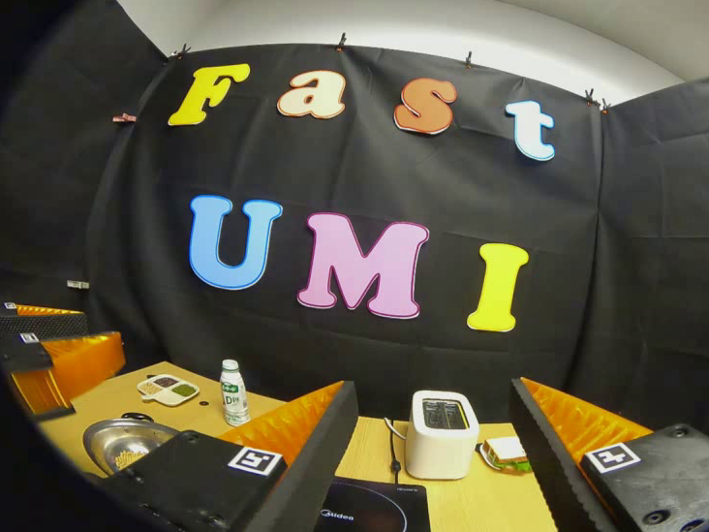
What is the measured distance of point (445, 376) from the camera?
36.43 inches

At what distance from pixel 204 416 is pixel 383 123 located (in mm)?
1187

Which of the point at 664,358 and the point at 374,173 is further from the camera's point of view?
the point at 374,173

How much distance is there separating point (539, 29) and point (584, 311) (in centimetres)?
212.8

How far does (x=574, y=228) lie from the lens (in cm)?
89.9

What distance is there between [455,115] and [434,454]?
1192 mm

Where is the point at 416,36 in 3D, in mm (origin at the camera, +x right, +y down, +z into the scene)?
(223, -1337, 1179)

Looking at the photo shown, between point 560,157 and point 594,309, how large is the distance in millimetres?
670

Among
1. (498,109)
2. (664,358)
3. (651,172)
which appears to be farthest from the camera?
(498,109)

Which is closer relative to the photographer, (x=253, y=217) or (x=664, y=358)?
(x=664, y=358)

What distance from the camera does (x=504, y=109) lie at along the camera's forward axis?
38.60 inches

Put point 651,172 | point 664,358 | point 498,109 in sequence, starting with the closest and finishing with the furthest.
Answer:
1. point 664,358
2. point 651,172
3. point 498,109

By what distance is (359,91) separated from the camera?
1016 millimetres

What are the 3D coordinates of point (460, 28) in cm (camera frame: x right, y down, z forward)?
(49.1, -153.2, 120.8)

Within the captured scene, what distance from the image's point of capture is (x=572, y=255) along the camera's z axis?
0.894 meters

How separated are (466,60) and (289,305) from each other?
1372 mm

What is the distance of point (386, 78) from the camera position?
3.376 ft

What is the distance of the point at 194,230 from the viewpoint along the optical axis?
96.6 cm

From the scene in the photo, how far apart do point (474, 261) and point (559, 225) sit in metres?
0.358

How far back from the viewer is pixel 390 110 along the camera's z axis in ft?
3.352

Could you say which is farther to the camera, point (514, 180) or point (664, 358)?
point (514, 180)

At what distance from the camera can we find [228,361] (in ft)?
2.165

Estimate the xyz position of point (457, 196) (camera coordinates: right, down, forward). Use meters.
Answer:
(0.335, -0.262, 0.966)
